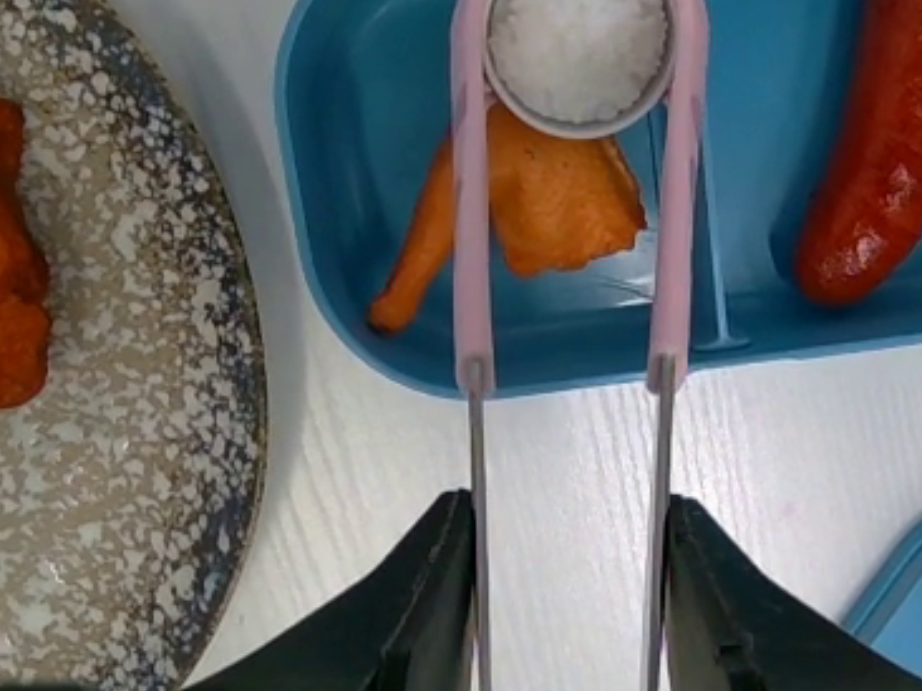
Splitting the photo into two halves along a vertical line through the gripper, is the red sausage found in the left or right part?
Right
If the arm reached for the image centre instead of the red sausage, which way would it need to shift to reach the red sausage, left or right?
Right
